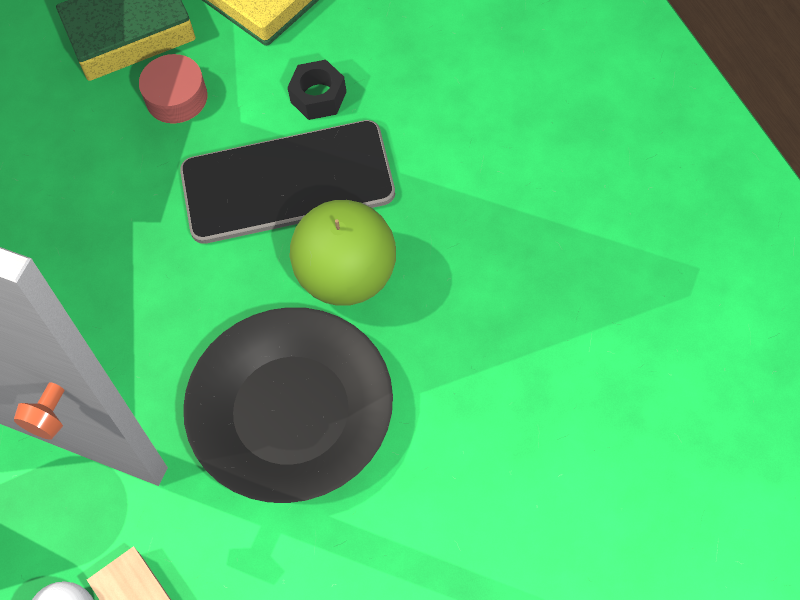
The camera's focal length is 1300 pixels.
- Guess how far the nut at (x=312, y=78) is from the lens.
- 39.7 in
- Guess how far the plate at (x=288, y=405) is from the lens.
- 35.2 in
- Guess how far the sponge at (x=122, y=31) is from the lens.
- 39.9 in
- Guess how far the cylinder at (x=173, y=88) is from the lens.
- 39.2 in
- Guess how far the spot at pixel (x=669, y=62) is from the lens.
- 39.7 in
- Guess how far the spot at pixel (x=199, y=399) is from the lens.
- 34.9 in
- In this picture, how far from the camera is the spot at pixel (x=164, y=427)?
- 35.2 in
